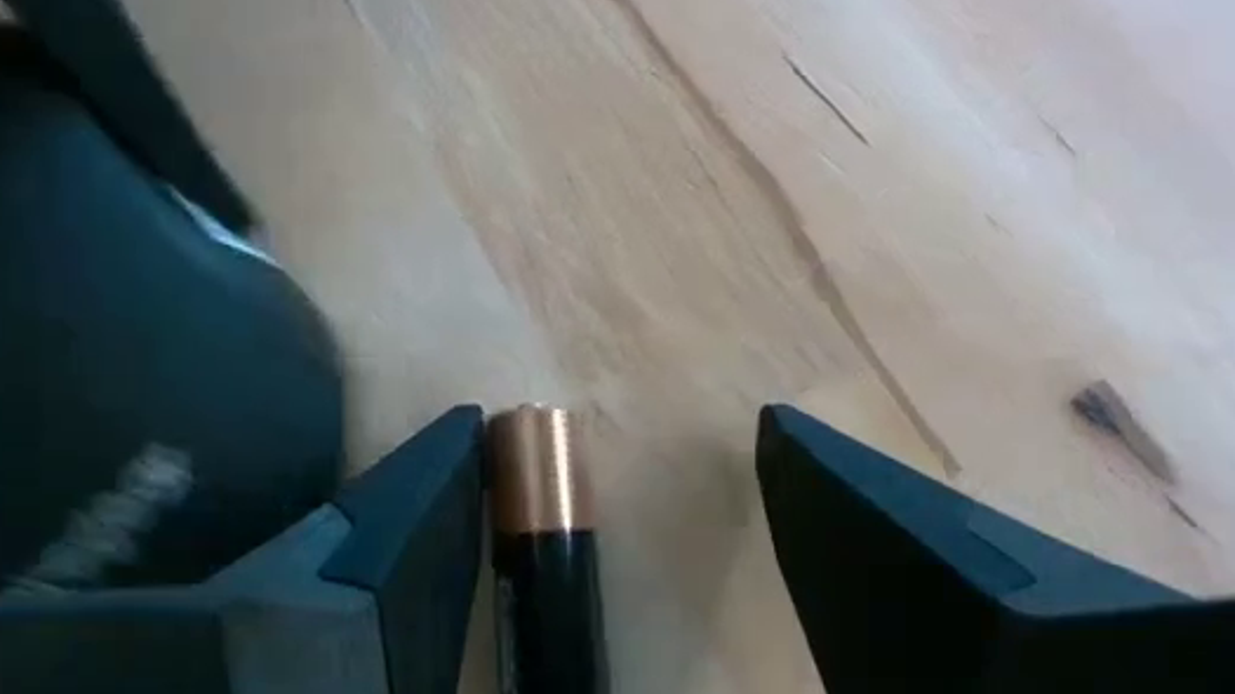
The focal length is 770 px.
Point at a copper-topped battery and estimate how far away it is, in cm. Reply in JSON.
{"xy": [537, 466], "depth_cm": 10.1}
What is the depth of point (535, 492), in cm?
10.0
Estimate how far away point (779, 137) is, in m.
0.131
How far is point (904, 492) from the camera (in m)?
0.076
